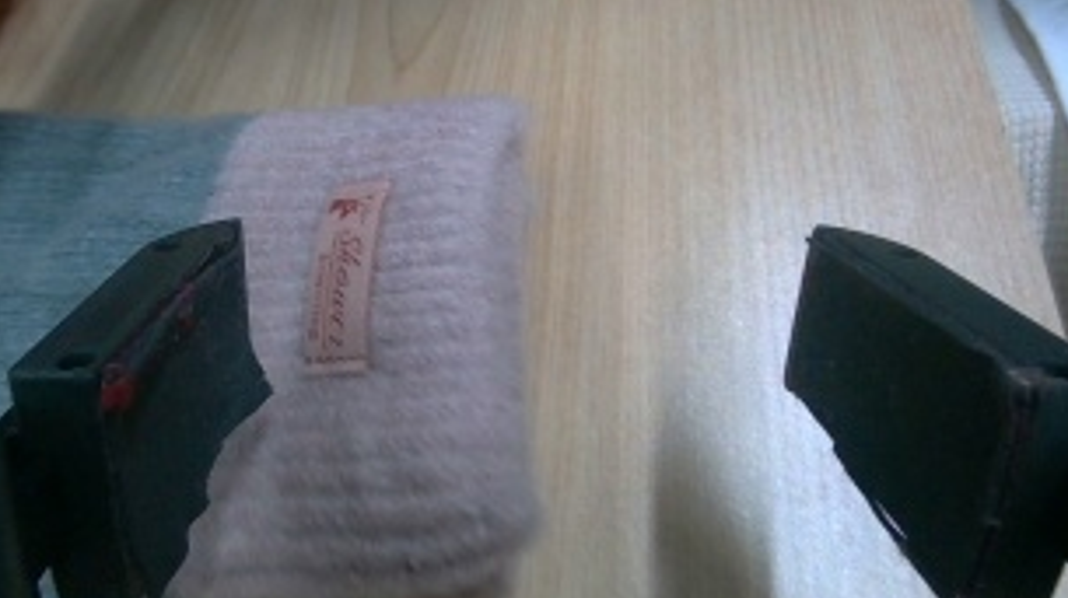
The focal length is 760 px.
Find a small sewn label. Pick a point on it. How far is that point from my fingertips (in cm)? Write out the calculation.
Where the fingertips would meet: at (516, 295), depth ≈ 11.4 cm
Small sewn label: at (355, 204), depth ≈ 14.3 cm
Ahead = object depth − fingertip depth = 14.3 − 11.4 = 2.9 cm
Right of the fingertips ≈ -2.8 cm
Down from the fingertips ≈ -1.5 cm
Straight-line distance = √(ahead² + right² + down²) = √(2.9² + (-2.8)² + (-1.5)²) = 4.3 cm
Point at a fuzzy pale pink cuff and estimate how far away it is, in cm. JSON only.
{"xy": [365, 526], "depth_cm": 11.5}
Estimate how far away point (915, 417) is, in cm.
7.6
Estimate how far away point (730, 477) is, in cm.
12.5
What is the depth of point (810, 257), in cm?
9.2
